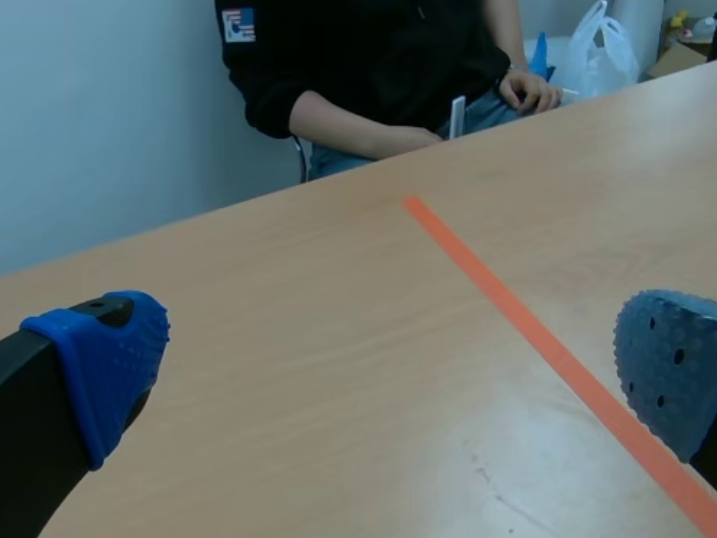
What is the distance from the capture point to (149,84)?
0.91 m

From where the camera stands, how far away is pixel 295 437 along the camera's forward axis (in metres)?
0.38

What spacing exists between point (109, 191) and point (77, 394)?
3.093ft

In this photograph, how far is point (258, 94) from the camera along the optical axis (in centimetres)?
93.8

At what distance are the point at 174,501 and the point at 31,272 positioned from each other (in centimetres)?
33.7

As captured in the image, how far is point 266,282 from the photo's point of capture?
0.51 metres

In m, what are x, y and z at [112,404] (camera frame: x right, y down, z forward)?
(-0.042, 0.023, 0.094)

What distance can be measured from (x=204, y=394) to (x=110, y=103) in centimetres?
64.5

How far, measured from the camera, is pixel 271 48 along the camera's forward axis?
91.4cm

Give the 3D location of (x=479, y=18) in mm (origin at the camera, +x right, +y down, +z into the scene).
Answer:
(214, -445, 1022)

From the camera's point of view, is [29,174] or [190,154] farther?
[190,154]

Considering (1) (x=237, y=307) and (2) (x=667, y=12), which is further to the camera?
(2) (x=667, y=12)

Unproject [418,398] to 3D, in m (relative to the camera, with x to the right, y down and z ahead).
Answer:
(0.041, 0.090, 0.392)

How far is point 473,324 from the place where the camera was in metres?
0.44

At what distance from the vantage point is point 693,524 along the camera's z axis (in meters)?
0.30

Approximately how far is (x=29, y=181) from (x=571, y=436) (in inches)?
33.03

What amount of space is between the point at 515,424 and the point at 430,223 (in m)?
0.24

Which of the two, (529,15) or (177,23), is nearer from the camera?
(177,23)

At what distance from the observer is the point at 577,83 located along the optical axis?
1.91 meters

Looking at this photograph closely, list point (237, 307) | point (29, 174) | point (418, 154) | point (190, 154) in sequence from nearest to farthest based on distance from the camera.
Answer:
point (237, 307), point (418, 154), point (29, 174), point (190, 154)

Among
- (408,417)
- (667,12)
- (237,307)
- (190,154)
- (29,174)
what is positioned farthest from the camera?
(667,12)

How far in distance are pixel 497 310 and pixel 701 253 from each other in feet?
0.60

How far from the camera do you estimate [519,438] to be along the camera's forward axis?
35.8 cm
